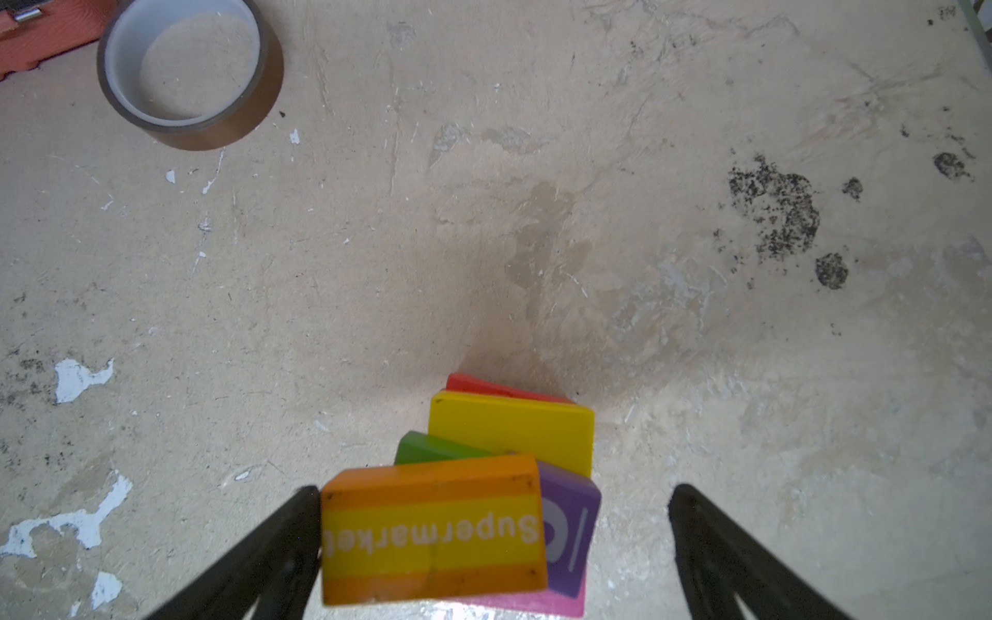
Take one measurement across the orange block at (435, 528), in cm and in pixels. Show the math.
Actual span: about 5.2 cm
Edges: (321, 537), (543, 521)
Span in pixels = sqrt((543 - 321)^2 + (537 - 521)^2) = 223 px
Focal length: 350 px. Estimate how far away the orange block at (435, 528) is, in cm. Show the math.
Depth = focal length * actual span / span in pixels = 350 * 5.2 / 223 = 8.2 cm
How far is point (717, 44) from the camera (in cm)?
21.1
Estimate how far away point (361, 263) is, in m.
0.19
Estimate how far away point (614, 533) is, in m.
0.17
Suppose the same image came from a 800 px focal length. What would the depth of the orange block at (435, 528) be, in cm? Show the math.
Depth = focal length * actual span / span in pixels = 800 * 5.2 / 223 = 18.7 cm
